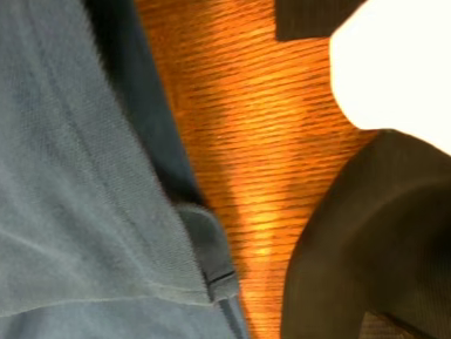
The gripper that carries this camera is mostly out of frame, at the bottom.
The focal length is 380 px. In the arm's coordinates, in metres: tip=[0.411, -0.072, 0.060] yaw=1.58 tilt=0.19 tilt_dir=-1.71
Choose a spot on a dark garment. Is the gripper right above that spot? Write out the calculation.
Dark garment: pixel (430, 246)
Spot straight below the gripper: (215, 219)
Offset right in the image ~ 0.066 m
Offset up in the image ~ 0.010 m (as if seen from straight overhead; perspective puts the point's pixel below the landing spot)
Image right, in the arm's axes = (cos(yaw), sin(yaw)) = (cos(1.58), sin(1.58)) = (-0.009, 1.000)
Image up, in the arm's axes = (-sin(yaw), cos(yaw)) = (-1.000, -0.009)
Move = offset right * image right + offset up * image up = 0.066 * (-0.009, 1.000) + 0.010 * (-1.000, -0.009) = (-0.011, 0.066) m
New position = tip + move = (0.411, -0.072) + (-0.011, 0.066) = (0.400, -0.006) m
Length of the move = sqrt((-0.011)**2 + 0.066**2) = 0.067 m
Lined up (within 0.02 m)? 0.067 >= 0.02, so no
